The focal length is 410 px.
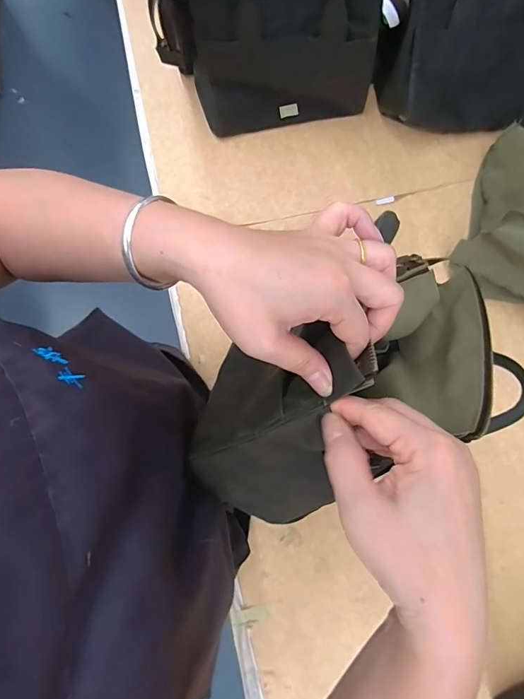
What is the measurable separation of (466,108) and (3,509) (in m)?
0.695

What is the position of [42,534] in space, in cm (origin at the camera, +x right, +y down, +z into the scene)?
(-9.3, 7.7, 18.8)

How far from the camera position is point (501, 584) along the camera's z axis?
0.512 m

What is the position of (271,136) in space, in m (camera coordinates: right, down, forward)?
(0.016, -0.332, 0.605)

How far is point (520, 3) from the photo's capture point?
18.30 inches

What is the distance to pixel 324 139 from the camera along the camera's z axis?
60.7 cm

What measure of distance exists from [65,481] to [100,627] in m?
0.066

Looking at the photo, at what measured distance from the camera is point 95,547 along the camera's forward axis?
21.2cm

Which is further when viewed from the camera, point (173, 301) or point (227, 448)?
point (173, 301)

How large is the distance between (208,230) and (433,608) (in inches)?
8.33

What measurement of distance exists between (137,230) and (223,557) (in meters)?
0.260

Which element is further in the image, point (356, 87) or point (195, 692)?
point (356, 87)

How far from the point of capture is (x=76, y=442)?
8.96 inches

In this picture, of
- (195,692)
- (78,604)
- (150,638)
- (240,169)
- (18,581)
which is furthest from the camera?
(240,169)

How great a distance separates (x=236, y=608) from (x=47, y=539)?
0.392m

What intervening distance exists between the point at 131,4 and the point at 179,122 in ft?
1.087

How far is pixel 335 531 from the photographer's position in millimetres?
524

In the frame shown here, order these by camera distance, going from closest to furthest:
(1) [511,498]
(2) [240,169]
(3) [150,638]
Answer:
(3) [150,638] < (1) [511,498] < (2) [240,169]

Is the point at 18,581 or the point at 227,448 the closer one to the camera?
the point at 18,581

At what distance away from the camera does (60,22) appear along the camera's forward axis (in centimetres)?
144.2

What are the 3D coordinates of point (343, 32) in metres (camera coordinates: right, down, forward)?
(0.100, -0.391, 0.464)

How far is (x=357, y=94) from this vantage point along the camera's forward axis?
559mm

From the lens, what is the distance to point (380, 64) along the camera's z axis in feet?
1.927
